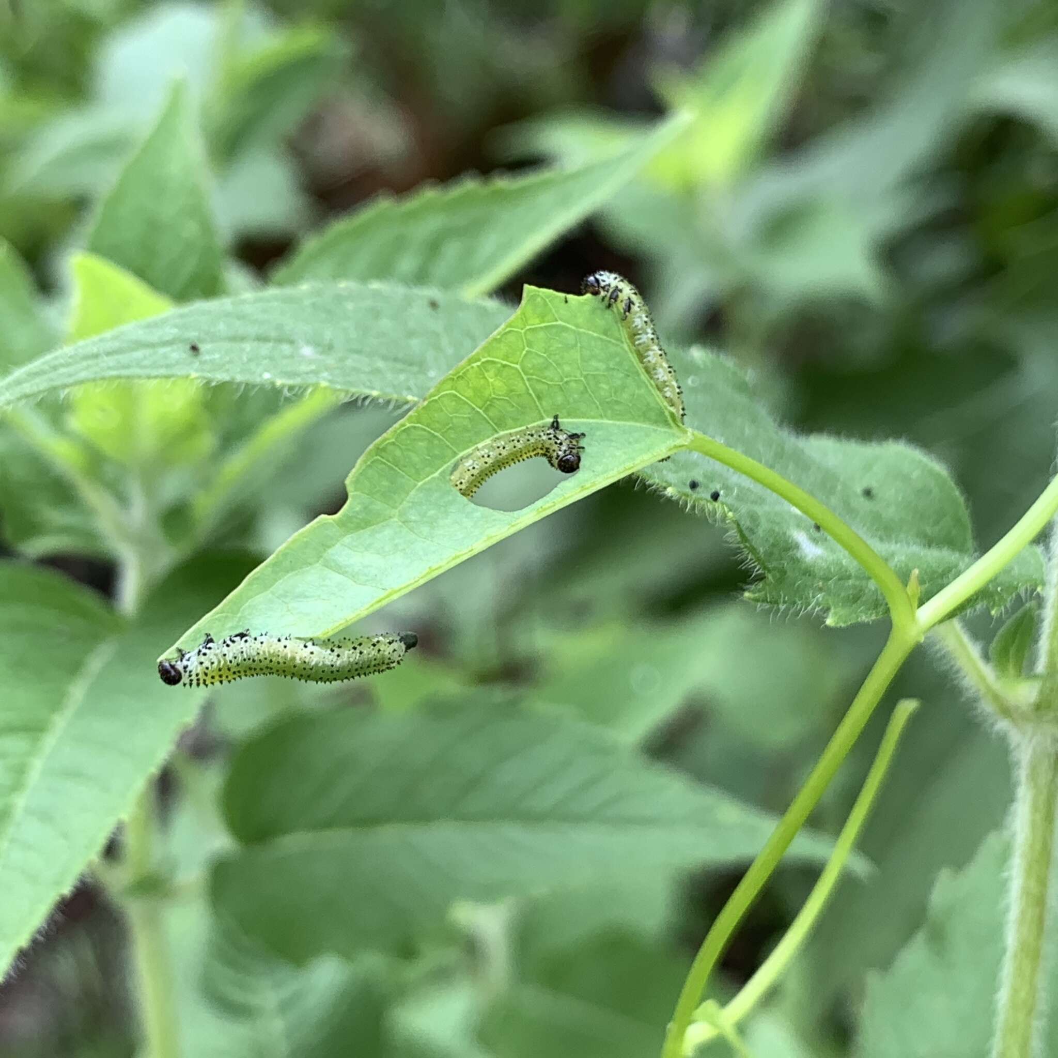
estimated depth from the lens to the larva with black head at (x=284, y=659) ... 11.5 centimetres
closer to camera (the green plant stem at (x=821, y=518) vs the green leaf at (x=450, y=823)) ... the green plant stem
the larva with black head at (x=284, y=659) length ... 1.9 centimetres
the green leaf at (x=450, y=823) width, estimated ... 2.2 centimetres
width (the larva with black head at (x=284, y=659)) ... 0.3 centimetres
